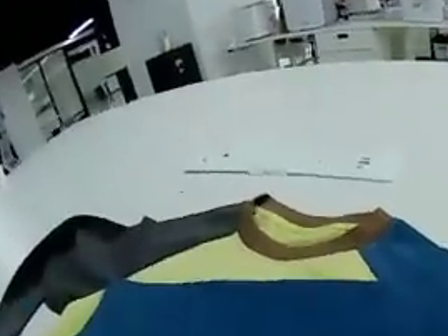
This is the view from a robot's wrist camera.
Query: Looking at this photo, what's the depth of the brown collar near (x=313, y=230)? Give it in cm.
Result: 27.7cm.
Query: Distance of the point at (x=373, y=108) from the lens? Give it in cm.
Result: 51.4cm.
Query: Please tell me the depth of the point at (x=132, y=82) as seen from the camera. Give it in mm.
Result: 3352mm.
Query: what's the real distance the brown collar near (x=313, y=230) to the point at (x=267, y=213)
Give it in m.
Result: 0.056m.
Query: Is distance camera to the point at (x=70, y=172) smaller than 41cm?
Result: Nope.
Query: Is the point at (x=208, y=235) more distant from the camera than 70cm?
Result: Nope.
